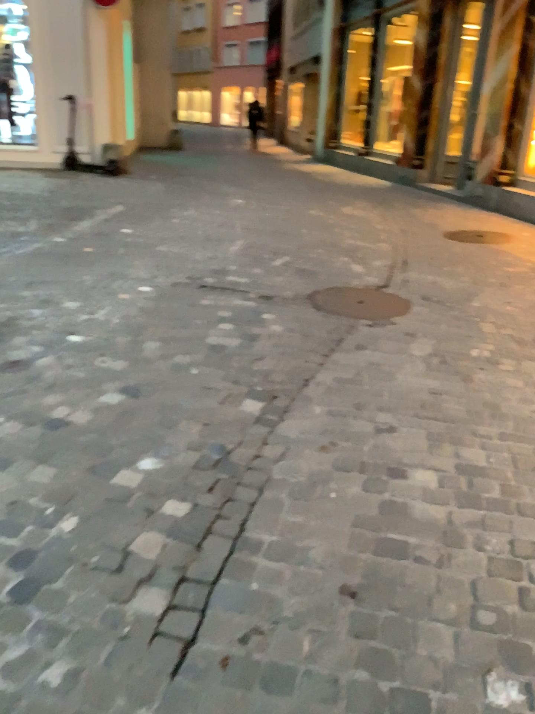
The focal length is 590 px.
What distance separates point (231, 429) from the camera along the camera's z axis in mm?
2500

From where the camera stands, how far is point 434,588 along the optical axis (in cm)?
168

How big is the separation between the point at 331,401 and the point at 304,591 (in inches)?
47.5

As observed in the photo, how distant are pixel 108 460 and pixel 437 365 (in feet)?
6.04

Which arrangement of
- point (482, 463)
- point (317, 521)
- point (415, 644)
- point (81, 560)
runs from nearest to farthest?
point (415, 644), point (81, 560), point (317, 521), point (482, 463)

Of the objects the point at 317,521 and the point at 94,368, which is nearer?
the point at 317,521

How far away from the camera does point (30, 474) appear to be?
2119 millimetres

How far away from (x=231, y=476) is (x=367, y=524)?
0.53 m

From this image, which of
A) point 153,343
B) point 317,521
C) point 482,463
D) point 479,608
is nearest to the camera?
point 479,608

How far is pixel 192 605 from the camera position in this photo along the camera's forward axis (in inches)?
63.9

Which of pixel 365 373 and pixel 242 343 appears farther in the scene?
pixel 242 343

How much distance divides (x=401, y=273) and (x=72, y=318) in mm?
2722

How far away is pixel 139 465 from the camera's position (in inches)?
86.9

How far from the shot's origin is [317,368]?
124 inches

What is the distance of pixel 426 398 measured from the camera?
2832mm

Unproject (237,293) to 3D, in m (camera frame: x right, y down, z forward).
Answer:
(-0.21, -0.41, 4.29)

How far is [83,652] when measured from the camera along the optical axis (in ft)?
4.80

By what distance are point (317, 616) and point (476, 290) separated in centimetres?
356

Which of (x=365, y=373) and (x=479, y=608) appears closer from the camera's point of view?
(x=479, y=608)

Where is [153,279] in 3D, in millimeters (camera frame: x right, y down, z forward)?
(-853, -529, 4484)

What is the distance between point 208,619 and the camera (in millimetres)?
1579

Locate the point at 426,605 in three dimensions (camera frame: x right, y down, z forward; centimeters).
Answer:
(44, 70, 162)

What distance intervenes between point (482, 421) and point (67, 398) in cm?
184
